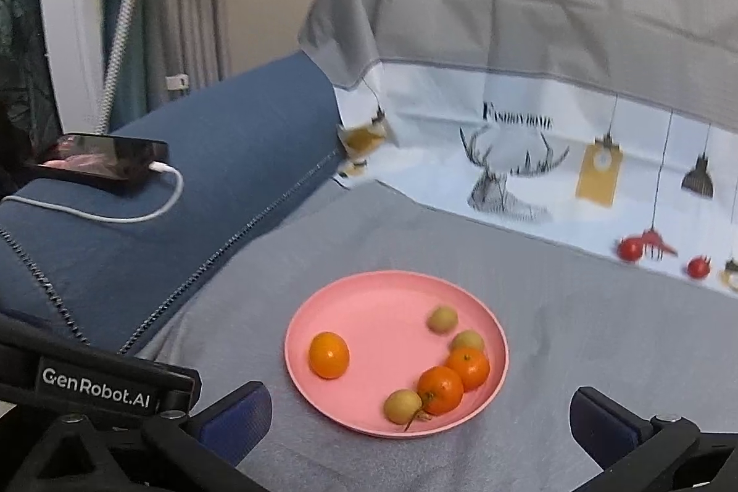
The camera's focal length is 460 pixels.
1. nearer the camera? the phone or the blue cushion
the phone
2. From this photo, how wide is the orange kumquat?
roughly 3.7 cm
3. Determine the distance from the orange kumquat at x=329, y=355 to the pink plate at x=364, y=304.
roughly 9.5 cm
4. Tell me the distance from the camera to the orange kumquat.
roughly 38.4 cm
